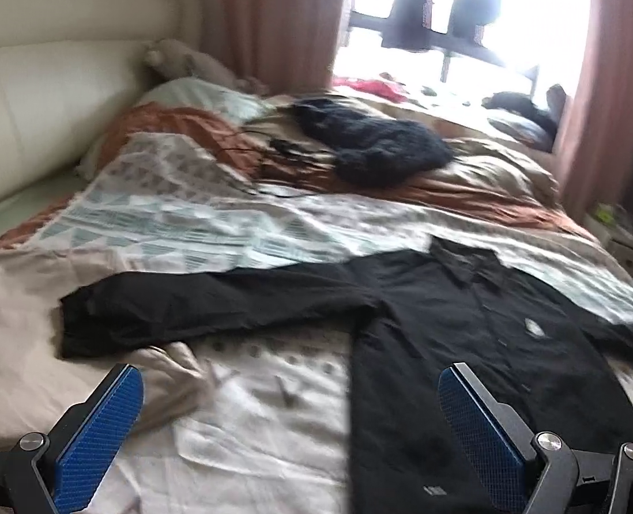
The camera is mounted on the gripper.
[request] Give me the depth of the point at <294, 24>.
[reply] Estimated at 1378 mm.
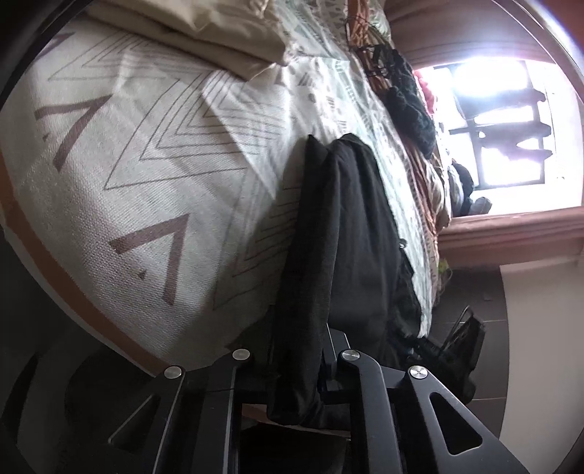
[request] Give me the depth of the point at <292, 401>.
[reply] Estimated at 74 mm.
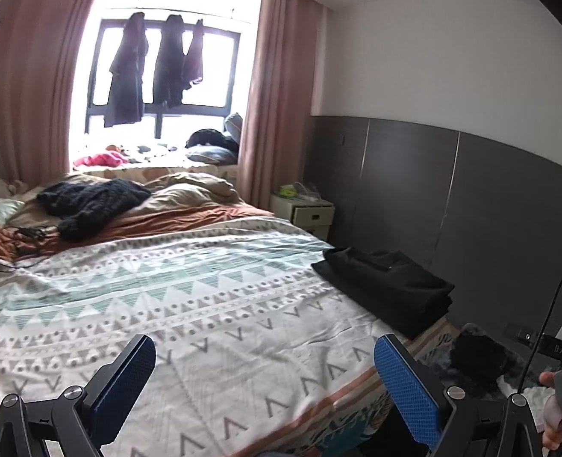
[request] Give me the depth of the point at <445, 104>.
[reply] Estimated at 1274 mm.
